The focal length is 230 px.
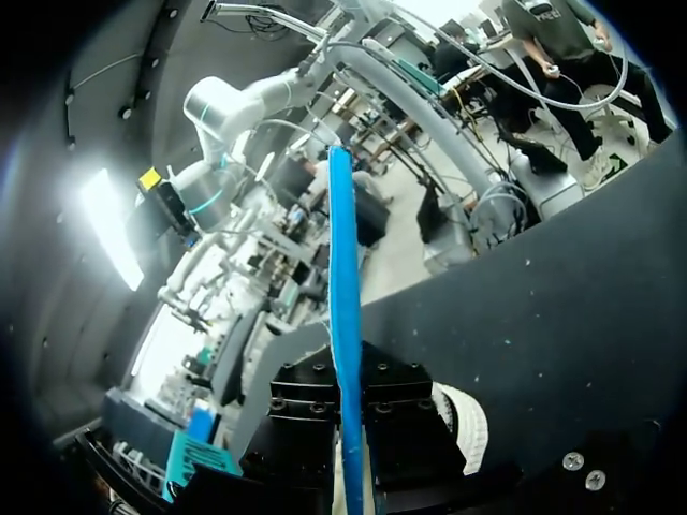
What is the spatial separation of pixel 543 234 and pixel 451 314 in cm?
11.4

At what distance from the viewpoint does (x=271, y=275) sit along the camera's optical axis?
12.292 feet

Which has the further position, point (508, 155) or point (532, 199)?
point (508, 155)

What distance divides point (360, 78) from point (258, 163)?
176.70 inches

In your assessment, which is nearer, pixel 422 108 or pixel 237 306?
pixel 422 108

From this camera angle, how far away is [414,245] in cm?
168.2

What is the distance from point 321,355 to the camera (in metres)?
0.093

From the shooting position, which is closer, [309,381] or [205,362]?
[309,381]

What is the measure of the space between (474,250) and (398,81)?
2.383 ft

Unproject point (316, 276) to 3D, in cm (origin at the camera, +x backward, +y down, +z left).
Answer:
(-233.9, 13.0, 35.3)

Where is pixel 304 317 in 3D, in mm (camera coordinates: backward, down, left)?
(-2566, 622, 535)

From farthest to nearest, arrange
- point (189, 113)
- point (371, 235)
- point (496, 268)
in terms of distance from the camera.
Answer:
point (371, 235) → point (189, 113) → point (496, 268)

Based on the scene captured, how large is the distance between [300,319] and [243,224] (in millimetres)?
1418

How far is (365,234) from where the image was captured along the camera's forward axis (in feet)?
7.387

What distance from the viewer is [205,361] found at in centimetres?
326.2

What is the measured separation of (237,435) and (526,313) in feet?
2.127

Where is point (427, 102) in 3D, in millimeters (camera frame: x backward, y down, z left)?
(-630, -579, -278)

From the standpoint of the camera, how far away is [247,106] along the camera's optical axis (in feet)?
1.257

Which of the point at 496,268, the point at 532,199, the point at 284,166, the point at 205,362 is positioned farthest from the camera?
the point at 205,362

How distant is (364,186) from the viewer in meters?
2.366

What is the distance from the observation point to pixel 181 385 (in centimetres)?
313.0

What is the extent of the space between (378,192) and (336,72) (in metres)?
1.944

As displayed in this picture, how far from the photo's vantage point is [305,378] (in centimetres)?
7.6
